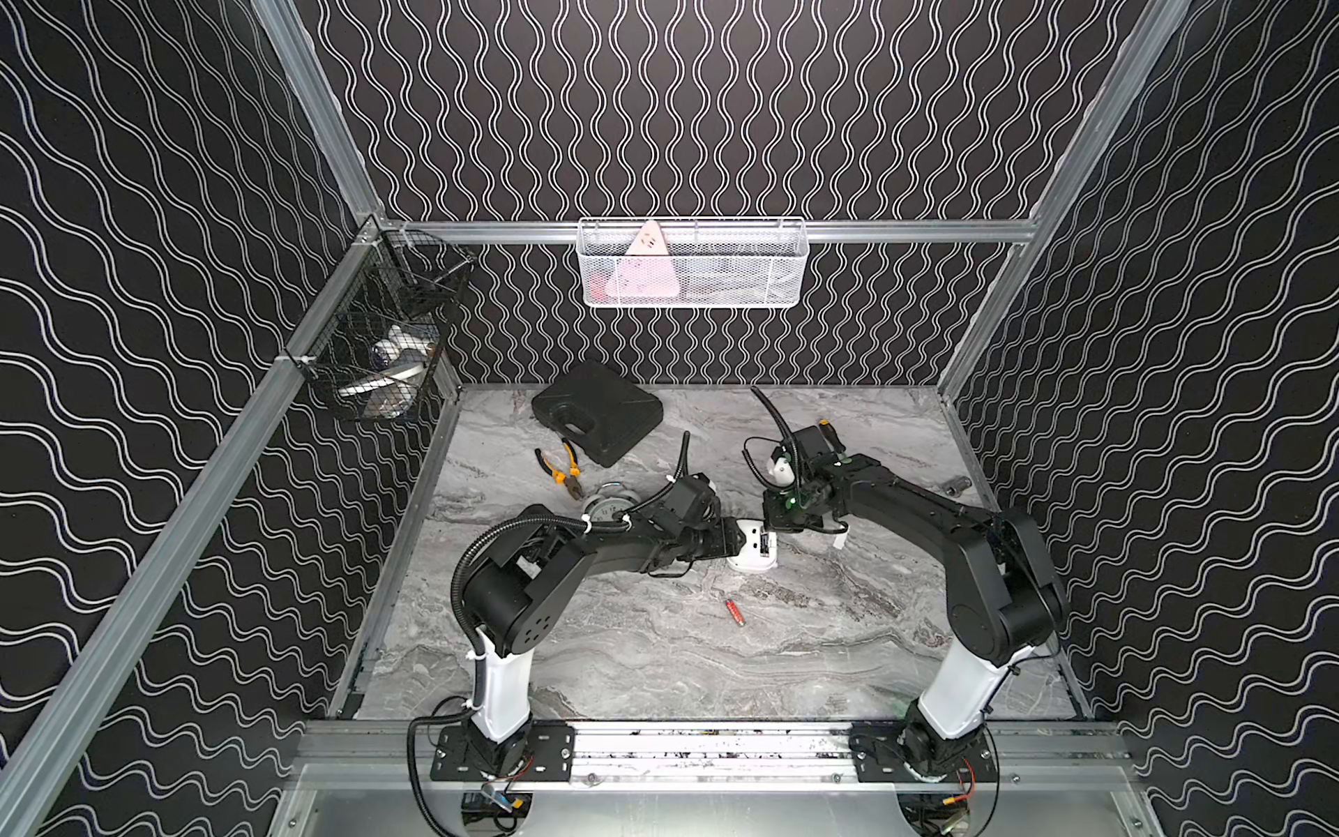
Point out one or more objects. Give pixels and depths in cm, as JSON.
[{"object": "yellow handled pliers", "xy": [571, 481], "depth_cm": 105.5}, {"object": "aluminium front rail", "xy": [611, 757], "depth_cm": 77.0}]
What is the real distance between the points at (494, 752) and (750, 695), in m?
0.384
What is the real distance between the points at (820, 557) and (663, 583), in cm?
29.3
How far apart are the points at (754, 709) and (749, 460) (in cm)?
38.5
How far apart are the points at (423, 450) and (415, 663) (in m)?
0.480
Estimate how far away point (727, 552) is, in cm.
84.7
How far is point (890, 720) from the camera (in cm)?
79.3
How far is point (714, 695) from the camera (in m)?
0.814
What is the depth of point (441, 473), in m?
1.083
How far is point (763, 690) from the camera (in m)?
0.821
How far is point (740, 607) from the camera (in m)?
0.906
